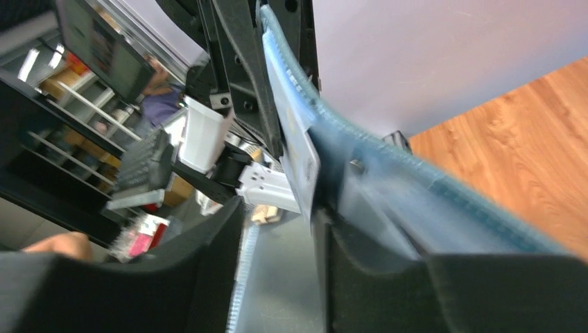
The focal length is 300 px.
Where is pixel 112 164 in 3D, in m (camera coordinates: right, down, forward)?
(-2.639, 0.000, 4.379)

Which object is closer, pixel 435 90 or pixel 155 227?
pixel 435 90

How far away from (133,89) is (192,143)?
1.069ft

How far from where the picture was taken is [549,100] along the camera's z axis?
1.697 ft

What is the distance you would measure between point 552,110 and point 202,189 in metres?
0.615

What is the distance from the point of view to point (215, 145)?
1.436 feet

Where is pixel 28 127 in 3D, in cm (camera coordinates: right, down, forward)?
(-338.5, -47.4, 381.0)

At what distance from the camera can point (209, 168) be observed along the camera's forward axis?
19.56 inches

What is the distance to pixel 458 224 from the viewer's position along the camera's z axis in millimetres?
77

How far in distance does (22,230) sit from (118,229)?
103.8 cm

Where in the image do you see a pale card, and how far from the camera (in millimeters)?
(297, 138), 110 millimeters

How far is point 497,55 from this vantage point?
22.72 inches

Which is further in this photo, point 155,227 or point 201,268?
point 155,227

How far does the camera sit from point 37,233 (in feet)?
11.282

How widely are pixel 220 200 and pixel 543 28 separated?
0.658 metres

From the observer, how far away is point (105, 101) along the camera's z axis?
12.852 feet

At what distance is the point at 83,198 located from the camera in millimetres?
4104

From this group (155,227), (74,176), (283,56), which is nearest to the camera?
(283,56)
